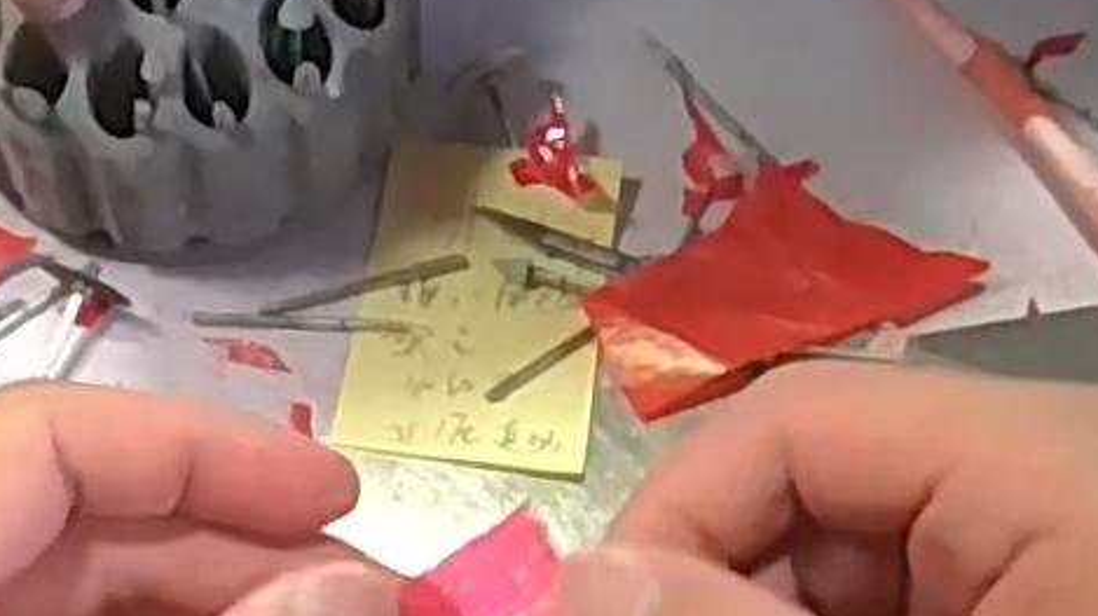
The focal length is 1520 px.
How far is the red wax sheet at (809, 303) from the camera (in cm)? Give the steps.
Opposite edges: (622, 395), (981, 259)
True span: about 8.2 cm
Span in pixels = sqrt((981 - 622)^2 + (395 - 259)^2) = 384 px
Depth = focal length * true span / span in pixels = 1520 * 8.2 / 384 = 32.5 cm
